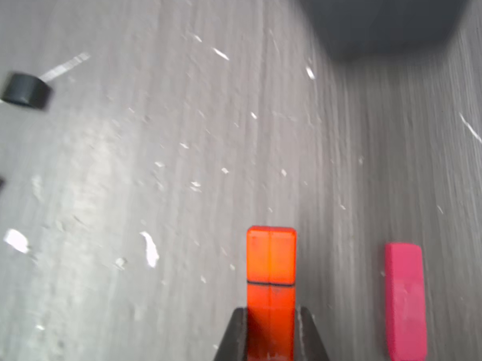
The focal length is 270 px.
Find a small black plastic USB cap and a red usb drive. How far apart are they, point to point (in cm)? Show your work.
Small black plastic USB cap: pixel (27, 92), depth ≈ 13.9 cm
Red usb drive: pixel (406, 306), depth ≈ 14.1 cm
Gap across the image ≈ 22.3 cm
Depth gap = 14.1 - 13.9 = 0.2 cm
Total distance = sqrt(gap across the image^2 + depth gap^2) = sqrt(22.3^2 + 0.2^2) = 22.3 cm
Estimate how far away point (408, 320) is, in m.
0.139
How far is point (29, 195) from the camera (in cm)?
13.4
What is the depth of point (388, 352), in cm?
14.2
